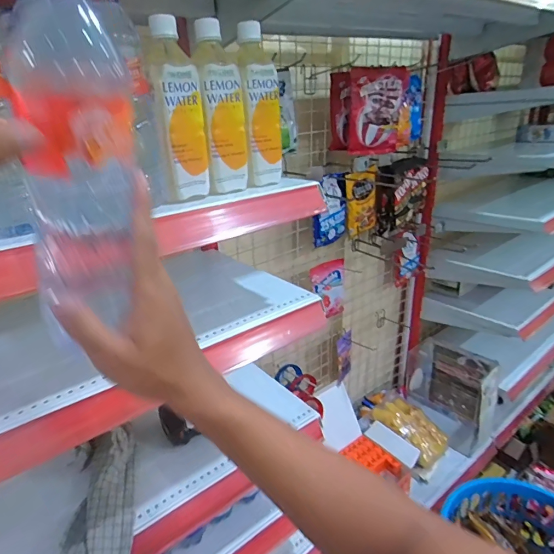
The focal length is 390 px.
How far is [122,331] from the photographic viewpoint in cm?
25.2

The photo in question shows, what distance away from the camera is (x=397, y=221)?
4.036 ft

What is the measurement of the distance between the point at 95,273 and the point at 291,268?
94.0 cm

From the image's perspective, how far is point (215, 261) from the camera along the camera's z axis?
84.0 cm

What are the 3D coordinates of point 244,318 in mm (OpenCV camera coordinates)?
(-49, 60, 573)

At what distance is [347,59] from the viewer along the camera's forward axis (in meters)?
1.046

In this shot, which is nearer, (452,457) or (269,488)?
(269,488)

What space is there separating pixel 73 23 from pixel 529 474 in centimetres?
180.7

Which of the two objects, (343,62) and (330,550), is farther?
(343,62)

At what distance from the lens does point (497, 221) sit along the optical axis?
4.110 ft

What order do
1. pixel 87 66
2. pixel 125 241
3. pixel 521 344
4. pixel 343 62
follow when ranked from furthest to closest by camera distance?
pixel 521 344
pixel 343 62
pixel 125 241
pixel 87 66

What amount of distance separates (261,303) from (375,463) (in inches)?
37.61

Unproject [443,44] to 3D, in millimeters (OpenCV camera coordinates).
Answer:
(513, -720, 1241)

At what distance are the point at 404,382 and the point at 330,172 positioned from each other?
1.045 meters

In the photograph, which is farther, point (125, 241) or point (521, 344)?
point (521, 344)

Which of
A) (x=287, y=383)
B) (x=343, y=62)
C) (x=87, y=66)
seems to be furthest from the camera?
(x=287, y=383)

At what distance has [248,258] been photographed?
3.474 ft

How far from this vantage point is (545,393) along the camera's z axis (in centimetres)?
205.3

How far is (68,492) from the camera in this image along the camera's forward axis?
0.611 m

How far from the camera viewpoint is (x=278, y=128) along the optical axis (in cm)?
54.1

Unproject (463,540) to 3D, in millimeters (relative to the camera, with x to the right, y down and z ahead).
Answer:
(145, 206, 325)

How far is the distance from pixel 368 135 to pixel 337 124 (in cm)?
9.7

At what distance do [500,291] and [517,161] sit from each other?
0.411 meters
